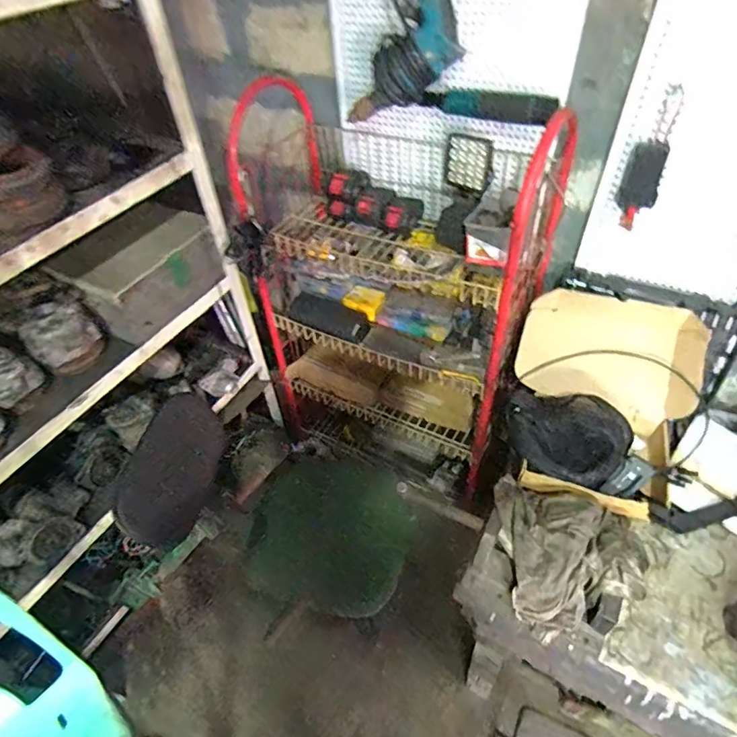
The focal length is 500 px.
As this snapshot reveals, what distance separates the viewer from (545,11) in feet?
2.871

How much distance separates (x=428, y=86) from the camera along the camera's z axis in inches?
39.66

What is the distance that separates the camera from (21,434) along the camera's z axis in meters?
0.933

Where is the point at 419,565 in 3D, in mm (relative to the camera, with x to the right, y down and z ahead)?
(148, 565, 1428)

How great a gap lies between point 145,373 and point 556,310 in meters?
1.054

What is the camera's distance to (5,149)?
78.1cm

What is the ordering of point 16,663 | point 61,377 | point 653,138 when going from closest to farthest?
point 653,138
point 61,377
point 16,663

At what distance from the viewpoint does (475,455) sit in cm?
140.1

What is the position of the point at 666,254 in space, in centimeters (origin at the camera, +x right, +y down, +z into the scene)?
(62.5, -23.9, 104.3)

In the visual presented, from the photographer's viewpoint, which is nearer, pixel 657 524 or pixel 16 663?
pixel 657 524

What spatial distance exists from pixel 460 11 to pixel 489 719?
158.8 cm

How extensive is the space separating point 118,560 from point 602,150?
5.014 feet

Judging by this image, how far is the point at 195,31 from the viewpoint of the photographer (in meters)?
1.213

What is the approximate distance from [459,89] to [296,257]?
49.3 centimetres

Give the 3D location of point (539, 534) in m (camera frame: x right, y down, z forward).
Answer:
(0.309, 0.300, 0.899)

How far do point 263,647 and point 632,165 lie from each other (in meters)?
1.483

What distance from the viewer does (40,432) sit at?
96.1 cm

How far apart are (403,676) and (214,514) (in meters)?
0.699

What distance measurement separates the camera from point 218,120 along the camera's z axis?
1379 mm

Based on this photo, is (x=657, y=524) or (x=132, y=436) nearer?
(x=657, y=524)

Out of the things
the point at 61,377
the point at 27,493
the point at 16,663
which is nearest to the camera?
the point at 61,377

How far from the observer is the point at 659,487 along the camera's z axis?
3.176 ft
